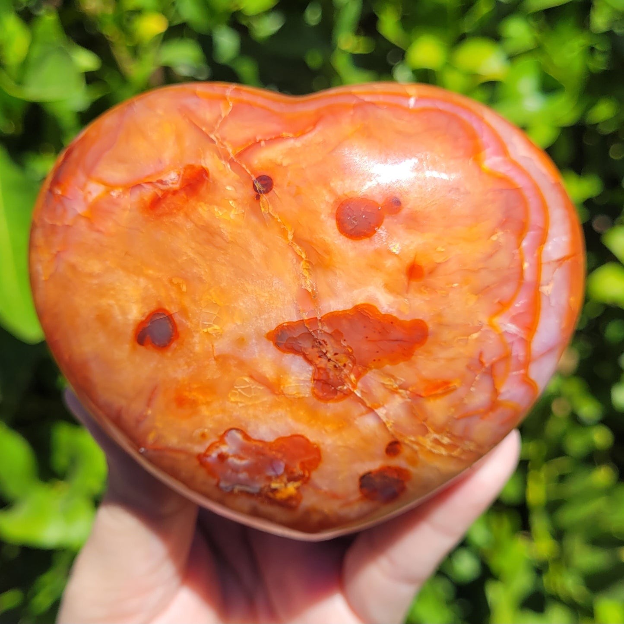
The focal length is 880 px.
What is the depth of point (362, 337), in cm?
18.9
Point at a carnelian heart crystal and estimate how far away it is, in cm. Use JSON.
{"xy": [308, 293], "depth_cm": 19.0}
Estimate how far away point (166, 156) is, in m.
0.190
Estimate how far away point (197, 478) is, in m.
0.194
